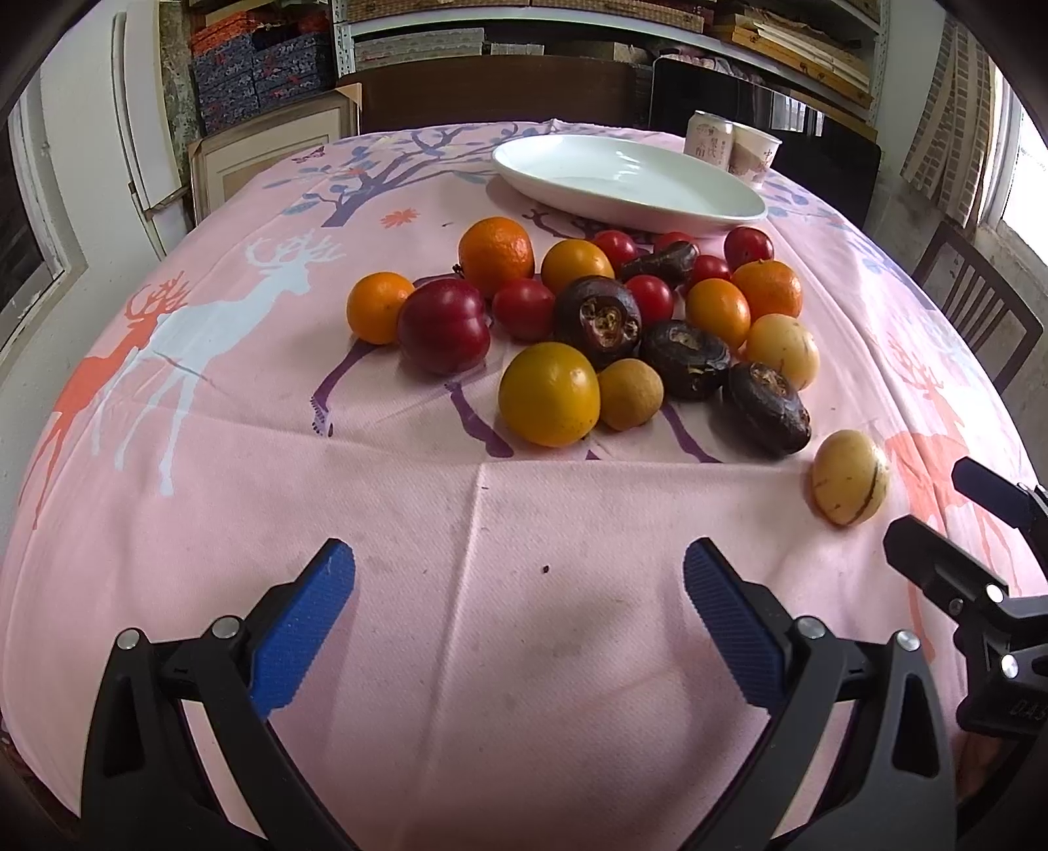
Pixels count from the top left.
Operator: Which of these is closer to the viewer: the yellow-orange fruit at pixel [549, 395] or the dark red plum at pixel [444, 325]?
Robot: yellow-orange fruit
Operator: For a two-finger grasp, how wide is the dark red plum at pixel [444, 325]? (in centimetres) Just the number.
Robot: 3.8
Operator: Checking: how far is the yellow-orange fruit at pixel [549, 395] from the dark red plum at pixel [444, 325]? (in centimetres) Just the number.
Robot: 5.4
